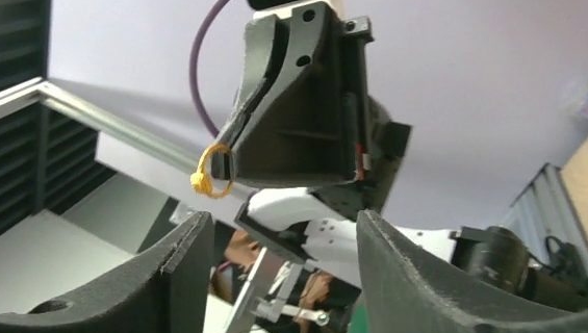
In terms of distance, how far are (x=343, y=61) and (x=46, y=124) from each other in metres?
3.390

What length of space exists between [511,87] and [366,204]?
422 millimetres

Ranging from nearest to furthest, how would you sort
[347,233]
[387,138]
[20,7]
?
[387,138] → [347,233] → [20,7]

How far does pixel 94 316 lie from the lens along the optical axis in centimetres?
6.1

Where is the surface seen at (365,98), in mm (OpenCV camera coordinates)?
(41, -39, 263)

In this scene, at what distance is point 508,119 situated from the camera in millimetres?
702

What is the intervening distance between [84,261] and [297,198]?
3.136 m

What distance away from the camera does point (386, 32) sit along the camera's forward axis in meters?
0.698

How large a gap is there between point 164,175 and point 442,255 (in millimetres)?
705

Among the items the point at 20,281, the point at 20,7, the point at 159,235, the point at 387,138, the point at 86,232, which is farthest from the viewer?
the point at 86,232

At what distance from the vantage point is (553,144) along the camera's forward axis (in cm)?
70.0

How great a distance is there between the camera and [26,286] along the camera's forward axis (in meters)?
2.939

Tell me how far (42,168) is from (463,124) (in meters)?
3.263

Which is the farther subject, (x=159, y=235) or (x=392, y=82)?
(x=159, y=235)

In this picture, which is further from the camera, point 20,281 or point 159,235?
point 20,281

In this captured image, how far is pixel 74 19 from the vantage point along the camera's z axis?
0.854m

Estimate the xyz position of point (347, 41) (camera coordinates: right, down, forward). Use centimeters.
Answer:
(3.0, -7.2, 26.2)

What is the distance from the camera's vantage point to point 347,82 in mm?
266

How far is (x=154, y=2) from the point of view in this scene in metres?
0.786

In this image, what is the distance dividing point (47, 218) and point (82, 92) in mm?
2868

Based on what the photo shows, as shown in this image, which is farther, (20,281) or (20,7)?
(20,281)

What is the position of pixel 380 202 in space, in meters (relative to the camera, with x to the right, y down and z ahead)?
(0.074, 0.031, 0.392)

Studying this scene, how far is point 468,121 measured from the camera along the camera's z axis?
0.722 m
